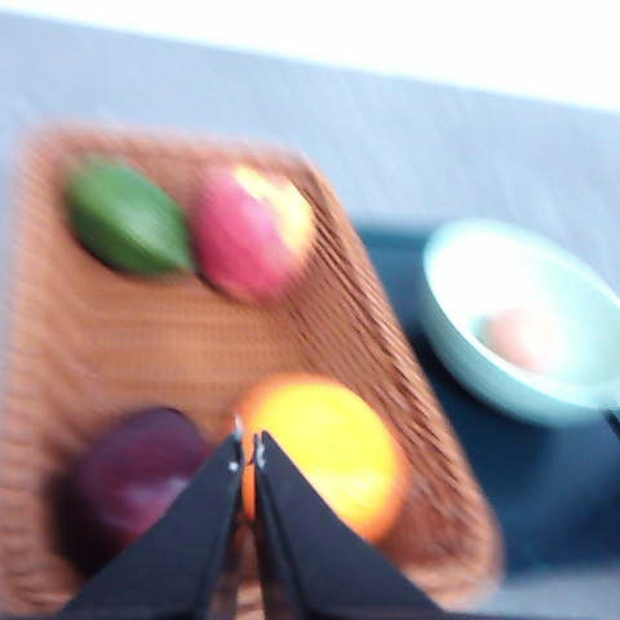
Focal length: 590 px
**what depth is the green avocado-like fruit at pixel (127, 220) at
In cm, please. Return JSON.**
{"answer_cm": 33.5}

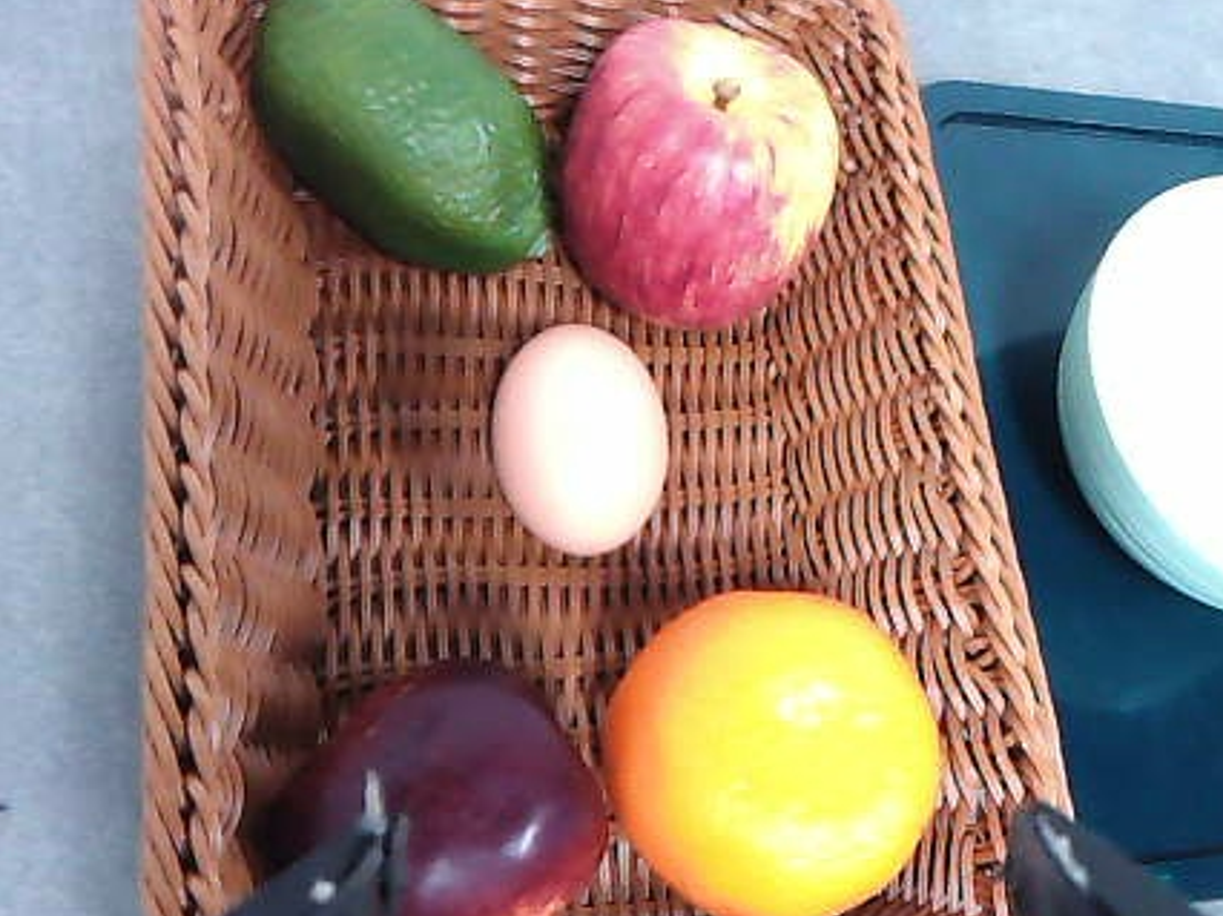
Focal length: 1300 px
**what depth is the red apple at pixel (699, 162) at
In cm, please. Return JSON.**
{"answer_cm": 31.2}

